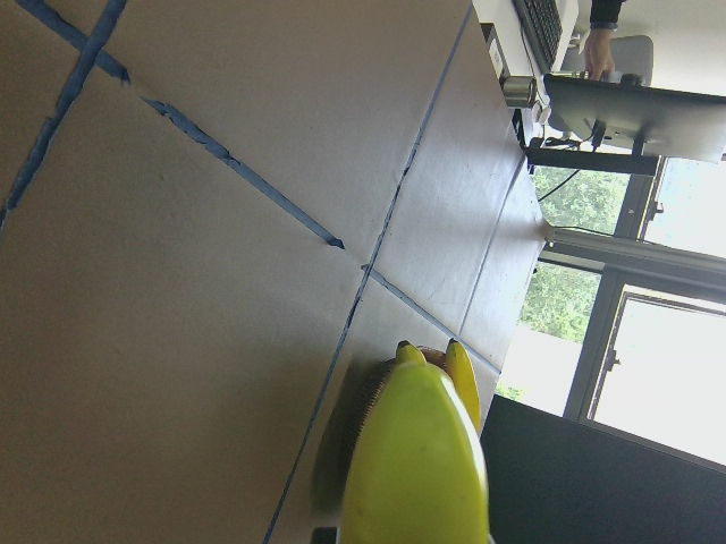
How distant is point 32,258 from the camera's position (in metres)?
0.306

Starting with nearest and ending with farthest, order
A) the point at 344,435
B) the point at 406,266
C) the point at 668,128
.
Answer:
the point at 344,435 < the point at 406,266 < the point at 668,128

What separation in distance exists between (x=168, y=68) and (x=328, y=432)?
17.88 inches

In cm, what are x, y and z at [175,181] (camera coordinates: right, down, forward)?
(-13.5, -6.7, 37.8)

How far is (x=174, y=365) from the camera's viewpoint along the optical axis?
416 millimetres

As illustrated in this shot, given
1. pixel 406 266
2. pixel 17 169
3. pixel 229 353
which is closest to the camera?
pixel 17 169

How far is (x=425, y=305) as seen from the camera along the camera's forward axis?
0.816 metres

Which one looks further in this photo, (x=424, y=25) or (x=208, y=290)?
(x=424, y=25)

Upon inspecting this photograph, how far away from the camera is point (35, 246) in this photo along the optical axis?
307mm

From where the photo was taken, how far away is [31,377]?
0.321 meters

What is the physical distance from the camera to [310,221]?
523 millimetres

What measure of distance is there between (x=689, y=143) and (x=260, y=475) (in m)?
1.021

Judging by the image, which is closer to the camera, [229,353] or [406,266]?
[229,353]

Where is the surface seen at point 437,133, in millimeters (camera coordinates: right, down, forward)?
(100, -192, 715)

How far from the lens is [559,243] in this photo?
1462mm

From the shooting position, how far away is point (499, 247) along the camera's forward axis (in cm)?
107.3

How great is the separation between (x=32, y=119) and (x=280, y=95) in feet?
0.676

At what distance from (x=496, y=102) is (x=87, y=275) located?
72.8 cm

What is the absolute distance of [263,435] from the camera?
1.764 ft

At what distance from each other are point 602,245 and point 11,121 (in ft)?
4.657

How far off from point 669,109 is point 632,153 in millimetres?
231

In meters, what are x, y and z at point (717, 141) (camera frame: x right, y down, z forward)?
(0.669, -0.254, 0.993)

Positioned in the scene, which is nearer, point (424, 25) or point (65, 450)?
point (65, 450)
